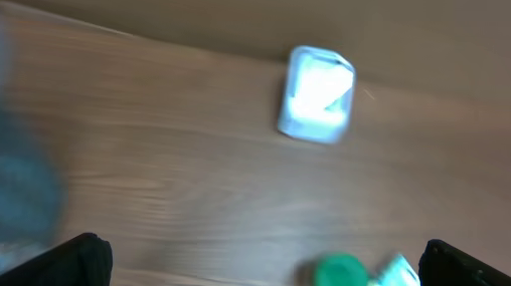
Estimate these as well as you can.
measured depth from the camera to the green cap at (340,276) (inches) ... 15
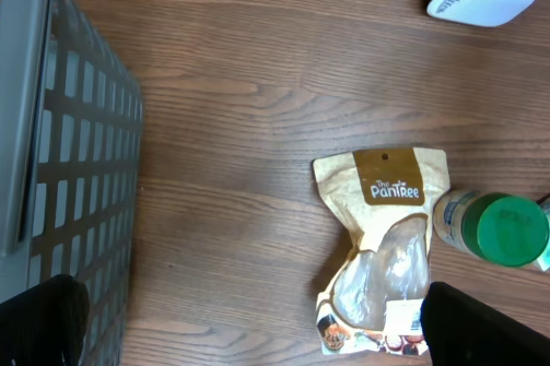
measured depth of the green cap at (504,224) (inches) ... 13
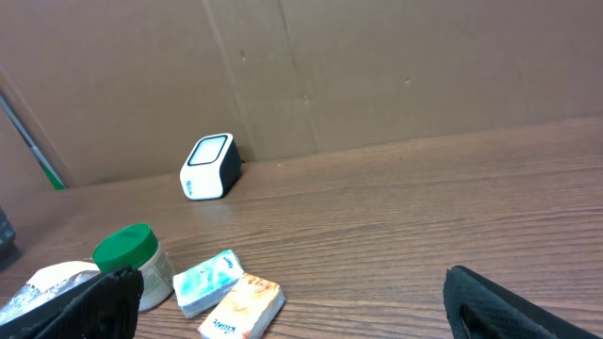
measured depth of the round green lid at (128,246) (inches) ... 13
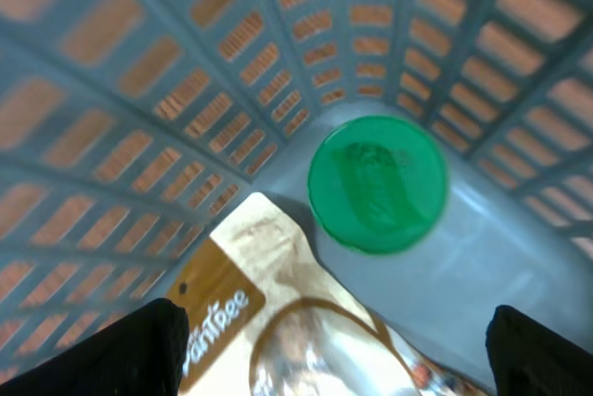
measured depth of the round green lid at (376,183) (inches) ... 7
